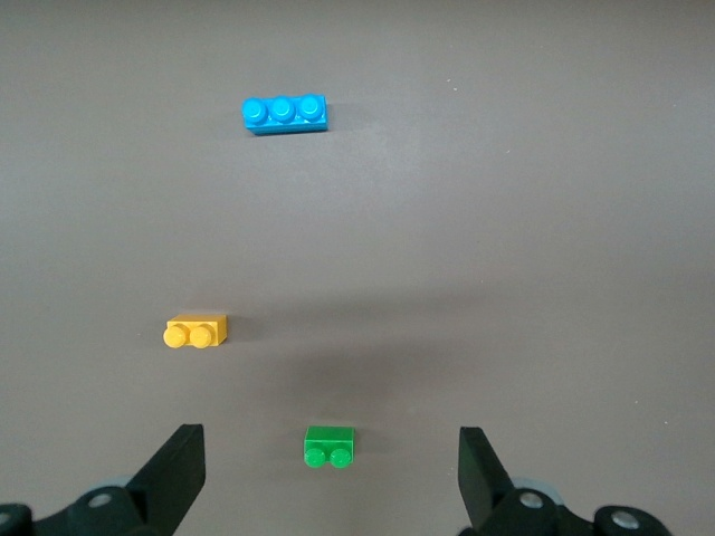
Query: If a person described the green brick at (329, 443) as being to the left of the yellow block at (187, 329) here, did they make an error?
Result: yes
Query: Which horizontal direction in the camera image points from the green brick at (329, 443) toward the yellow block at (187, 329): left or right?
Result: left
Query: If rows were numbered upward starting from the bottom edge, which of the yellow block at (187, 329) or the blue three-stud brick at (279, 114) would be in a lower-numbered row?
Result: the yellow block
